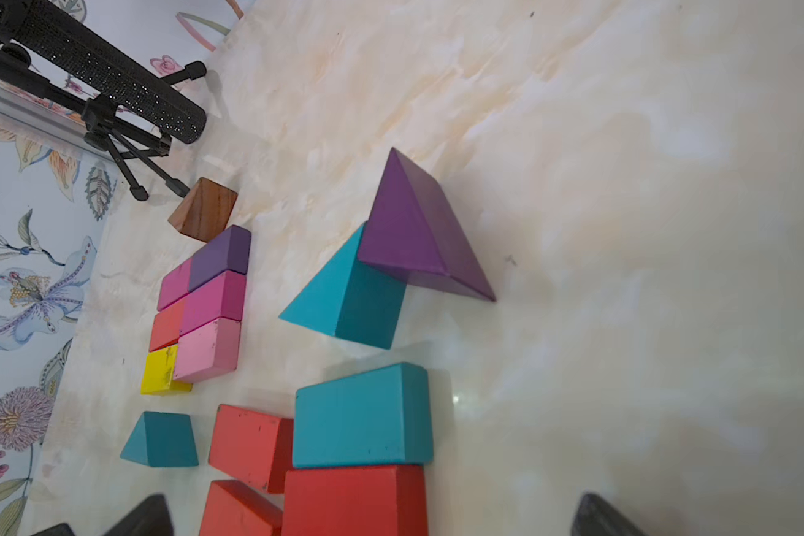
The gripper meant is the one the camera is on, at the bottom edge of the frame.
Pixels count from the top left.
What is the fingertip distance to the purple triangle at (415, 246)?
approx. 7.4 centimetres
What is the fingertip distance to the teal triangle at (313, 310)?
approx. 8.2 centimetres
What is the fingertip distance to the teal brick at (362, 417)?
approx. 5.3 centimetres
